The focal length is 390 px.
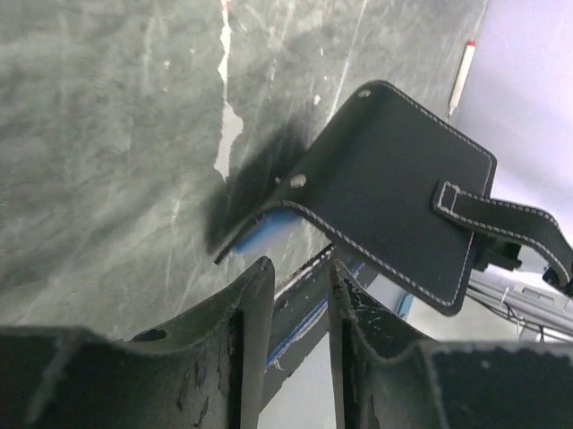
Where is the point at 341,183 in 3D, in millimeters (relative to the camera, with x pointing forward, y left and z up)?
(168, -24, 13)

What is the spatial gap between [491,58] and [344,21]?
1.803 feet

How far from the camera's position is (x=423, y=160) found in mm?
184

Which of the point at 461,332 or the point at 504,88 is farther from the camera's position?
the point at 461,332

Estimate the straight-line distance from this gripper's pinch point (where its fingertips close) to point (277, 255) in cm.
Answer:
12.4

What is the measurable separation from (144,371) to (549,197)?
81.7 centimetres

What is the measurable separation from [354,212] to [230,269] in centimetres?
9.9

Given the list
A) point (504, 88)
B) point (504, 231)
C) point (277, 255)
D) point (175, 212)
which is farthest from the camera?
point (504, 88)

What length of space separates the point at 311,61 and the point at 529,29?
588 millimetres

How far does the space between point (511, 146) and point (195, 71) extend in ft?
2.307

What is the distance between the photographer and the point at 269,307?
0.450 feet

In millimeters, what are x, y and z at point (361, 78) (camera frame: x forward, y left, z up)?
(291, -57, 104)

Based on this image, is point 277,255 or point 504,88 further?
point 504,88

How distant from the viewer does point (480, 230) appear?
0.525 ft

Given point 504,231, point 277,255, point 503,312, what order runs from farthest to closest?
point 503,312 > point 277,255 > point 504,231

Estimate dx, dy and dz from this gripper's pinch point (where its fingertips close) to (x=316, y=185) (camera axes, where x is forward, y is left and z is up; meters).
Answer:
(0.019, -0.008, 0.031)

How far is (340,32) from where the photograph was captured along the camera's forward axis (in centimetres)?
24.5

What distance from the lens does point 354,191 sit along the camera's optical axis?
0.167 m

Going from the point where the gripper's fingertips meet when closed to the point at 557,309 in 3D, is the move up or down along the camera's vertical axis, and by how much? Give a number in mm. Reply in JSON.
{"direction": "down", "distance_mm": 174}

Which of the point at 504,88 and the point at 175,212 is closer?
the point at 175,212

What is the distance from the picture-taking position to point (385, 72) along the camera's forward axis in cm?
32.5

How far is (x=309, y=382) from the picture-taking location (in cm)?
42.0

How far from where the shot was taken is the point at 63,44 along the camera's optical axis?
4.66 inches

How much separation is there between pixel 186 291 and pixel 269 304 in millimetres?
82

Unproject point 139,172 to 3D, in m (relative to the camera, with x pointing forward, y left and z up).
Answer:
(0.156, 0.057, 0.016)

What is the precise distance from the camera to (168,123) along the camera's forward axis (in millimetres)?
159

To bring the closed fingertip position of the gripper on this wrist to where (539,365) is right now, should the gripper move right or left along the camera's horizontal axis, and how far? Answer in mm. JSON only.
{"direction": "right", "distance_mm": 16}
